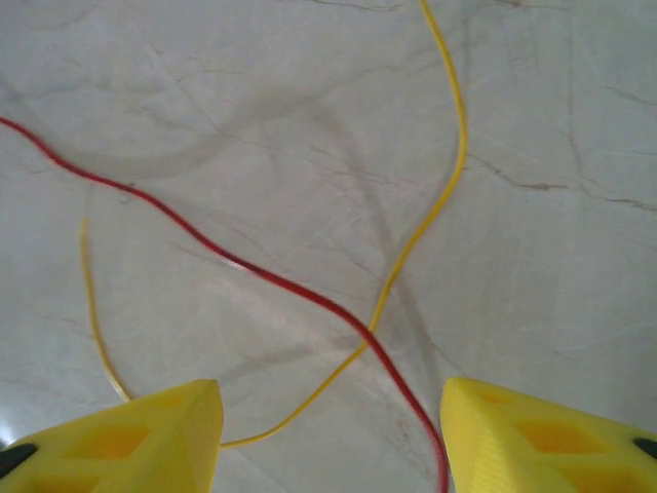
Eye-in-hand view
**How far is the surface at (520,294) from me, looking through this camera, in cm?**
12.3 cm.

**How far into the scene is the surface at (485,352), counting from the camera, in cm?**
12.8 cm.

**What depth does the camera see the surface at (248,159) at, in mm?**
151 mm.

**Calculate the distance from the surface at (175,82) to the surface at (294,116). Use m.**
0.055 m.

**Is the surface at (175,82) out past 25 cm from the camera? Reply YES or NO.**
NO.

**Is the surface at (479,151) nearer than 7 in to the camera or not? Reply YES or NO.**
YES.

